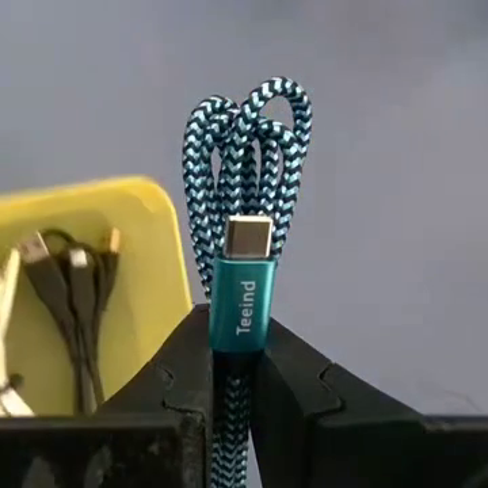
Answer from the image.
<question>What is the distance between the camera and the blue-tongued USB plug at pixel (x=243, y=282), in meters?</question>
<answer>0.080 meters</answer>
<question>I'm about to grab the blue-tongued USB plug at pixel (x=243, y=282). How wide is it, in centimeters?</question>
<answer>1.1 centimeters</answer>
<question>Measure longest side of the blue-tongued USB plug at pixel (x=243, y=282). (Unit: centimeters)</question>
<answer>2.5 centimeters</answer>
